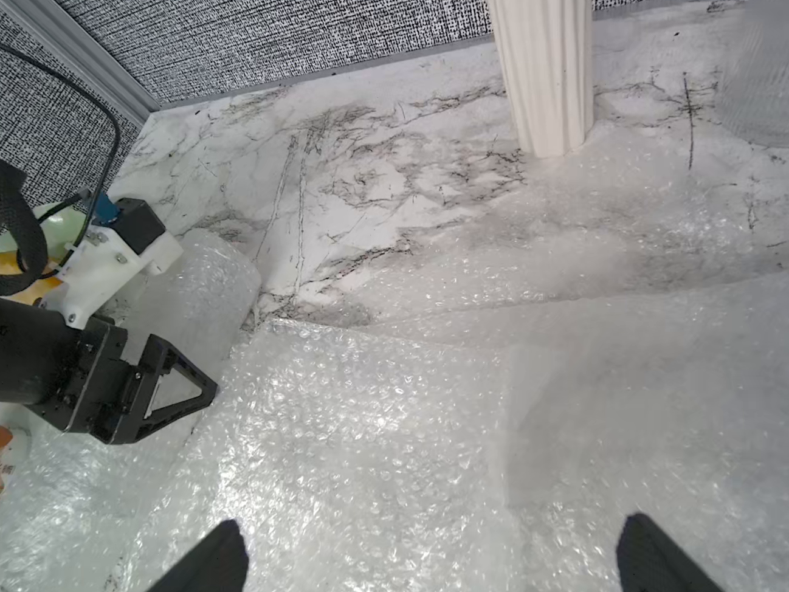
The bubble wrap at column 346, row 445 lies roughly 217 mm from the fingertips.
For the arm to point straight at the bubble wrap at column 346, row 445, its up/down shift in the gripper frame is 126 mm down.
